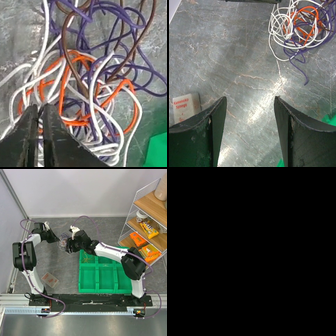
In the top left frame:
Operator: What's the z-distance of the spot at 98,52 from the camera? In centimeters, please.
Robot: 23.6 centimetres
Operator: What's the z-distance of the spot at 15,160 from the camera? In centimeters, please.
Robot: 8.4 centimetres
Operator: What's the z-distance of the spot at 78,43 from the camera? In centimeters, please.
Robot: 21.5 centimetres
